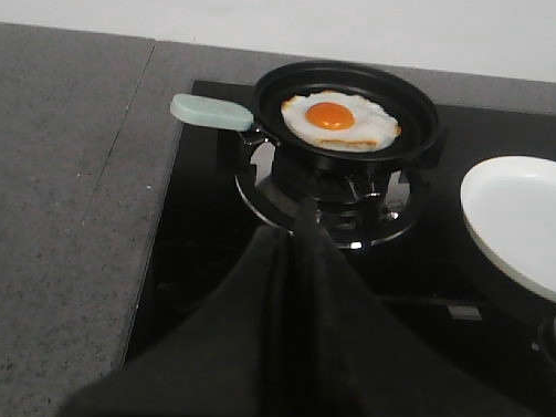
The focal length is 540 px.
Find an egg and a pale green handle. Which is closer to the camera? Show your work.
Egg: pixel (332, 120), depth ≈ 46.4 cm
Pale green handle: pixel (197, 111), depth ≈ 38.0 cm
Compare the depths: 38.0 < 46.4
Answer: pale green handle
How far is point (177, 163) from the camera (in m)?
0.51
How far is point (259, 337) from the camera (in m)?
0.07
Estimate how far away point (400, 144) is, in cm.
46.3
